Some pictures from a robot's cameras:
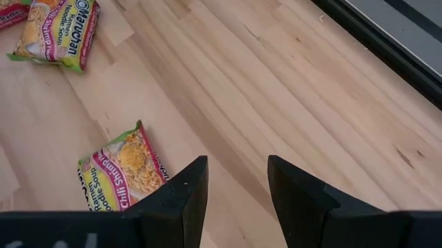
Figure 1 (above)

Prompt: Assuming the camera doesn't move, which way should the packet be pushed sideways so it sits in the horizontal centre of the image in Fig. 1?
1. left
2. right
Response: 2

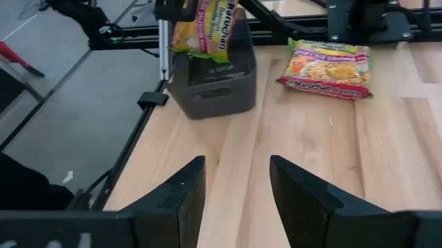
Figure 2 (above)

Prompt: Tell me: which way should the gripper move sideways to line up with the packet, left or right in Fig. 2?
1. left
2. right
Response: 2

